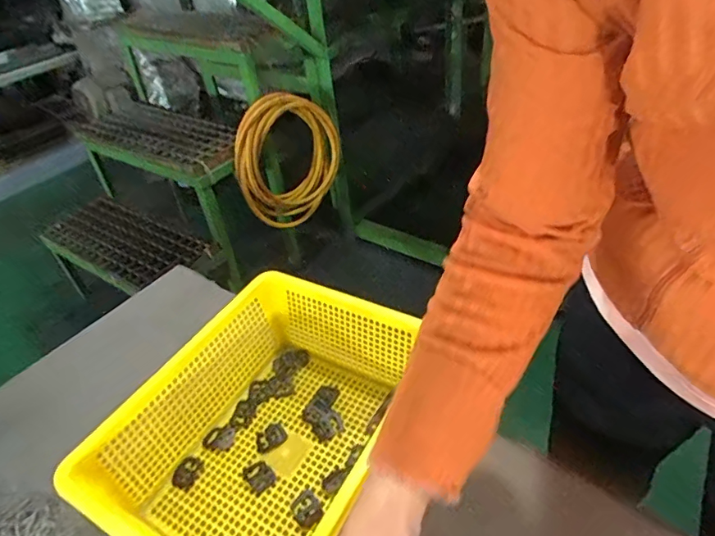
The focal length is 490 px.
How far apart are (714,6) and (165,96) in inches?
95.40

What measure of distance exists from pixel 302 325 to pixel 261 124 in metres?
0.934

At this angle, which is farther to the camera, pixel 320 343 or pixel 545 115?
pixel 320 343

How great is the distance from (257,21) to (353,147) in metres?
0.701

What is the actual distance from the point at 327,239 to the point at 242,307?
1351 mm

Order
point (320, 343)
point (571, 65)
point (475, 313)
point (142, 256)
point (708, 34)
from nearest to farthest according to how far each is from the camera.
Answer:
point (708, 34) < point (571, 65) < point (475, 313) < point (320, 343) < point (142, 256)

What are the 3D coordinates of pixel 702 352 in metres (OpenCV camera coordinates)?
(0.242, 0.059, 0.344)

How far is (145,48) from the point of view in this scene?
2.159 metres

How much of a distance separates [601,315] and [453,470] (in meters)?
0.230

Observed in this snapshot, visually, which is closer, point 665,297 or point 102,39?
point 665,297

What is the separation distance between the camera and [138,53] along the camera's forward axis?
6.762 ft

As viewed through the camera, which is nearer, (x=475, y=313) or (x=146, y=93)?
(x=475, y=313)

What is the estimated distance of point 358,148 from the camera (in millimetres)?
2077

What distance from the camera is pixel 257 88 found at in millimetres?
1496

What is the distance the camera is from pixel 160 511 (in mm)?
483

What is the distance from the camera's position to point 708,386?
359 millimetres

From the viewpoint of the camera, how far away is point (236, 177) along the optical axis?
1.441 m

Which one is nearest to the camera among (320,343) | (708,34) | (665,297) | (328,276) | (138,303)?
(708,34)

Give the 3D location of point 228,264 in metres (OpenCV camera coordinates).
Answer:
(-0.411, -0.012, 1.559)

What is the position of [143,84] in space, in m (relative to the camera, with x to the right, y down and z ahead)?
(-0.902, -0.774, 2.060)

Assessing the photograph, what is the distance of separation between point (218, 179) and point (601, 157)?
1274mm

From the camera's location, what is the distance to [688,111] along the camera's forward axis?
19.5 centimetres

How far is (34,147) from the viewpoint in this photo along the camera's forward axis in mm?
2236
